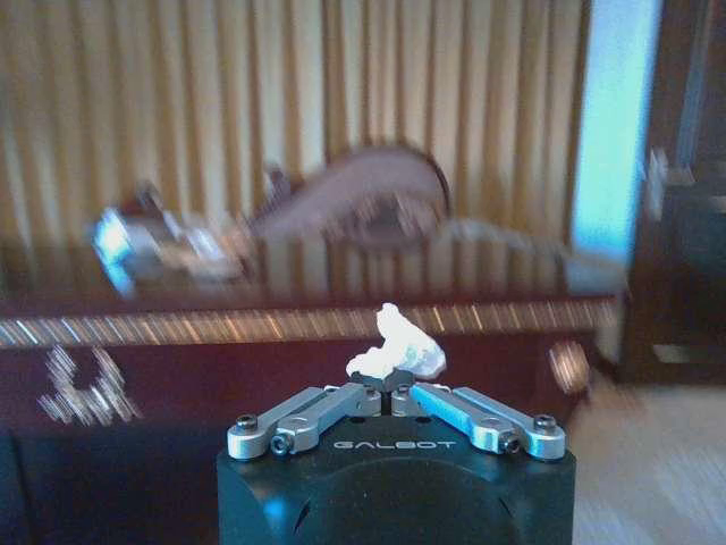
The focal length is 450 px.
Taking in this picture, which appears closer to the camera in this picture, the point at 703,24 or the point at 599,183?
the point at 703,24

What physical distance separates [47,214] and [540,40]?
294.5 cm

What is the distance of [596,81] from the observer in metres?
2.10

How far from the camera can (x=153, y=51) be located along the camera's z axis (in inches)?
90.93

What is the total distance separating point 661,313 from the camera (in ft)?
6.17

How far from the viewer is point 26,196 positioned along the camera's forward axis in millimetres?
2394

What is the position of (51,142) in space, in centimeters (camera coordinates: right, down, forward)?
(-164.4, -71.1, 235.6)

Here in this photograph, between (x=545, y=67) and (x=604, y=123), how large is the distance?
2.346 ft

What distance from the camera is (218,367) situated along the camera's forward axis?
0.47m

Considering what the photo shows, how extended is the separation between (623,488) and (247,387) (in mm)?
1349

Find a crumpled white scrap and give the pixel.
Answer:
[397,346]

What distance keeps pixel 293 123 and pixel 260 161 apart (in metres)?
0.28

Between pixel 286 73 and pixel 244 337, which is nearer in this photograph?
pixel 244 337

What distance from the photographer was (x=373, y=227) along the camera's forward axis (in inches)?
70.81

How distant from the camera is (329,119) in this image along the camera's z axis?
98.04 inches

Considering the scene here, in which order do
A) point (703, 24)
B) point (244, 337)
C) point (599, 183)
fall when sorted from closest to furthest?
1. point (244, 337)
2. point (703, 24)
3. point (599, 183)

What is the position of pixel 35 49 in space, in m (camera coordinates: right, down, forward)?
(-1.651, -1.155, 2.254)

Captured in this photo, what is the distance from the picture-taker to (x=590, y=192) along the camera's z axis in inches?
85.32
